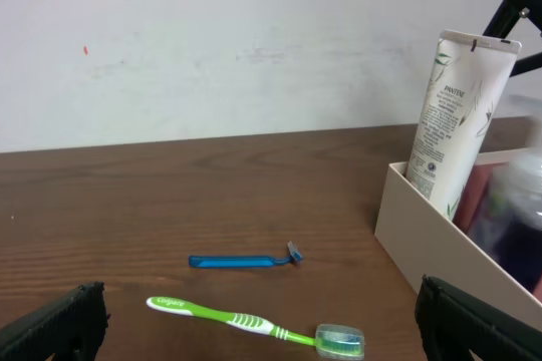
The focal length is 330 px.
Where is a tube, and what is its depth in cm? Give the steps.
Location: (476, 58)
Endpoints: (420, 192), (482, 36)
Apparent size = sqrt((482 - 420)**2 + (192 - 36)**2) = 168 px
Real size ~ 12.9 cm
Depth = focal length * real size / apparent size = 330 * 12.9 / 168 = 25.3 cm
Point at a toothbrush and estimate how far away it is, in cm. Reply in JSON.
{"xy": [337, 341], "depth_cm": 24.7}
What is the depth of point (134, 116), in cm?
57.5
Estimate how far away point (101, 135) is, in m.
0.587
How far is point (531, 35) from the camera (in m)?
0.567
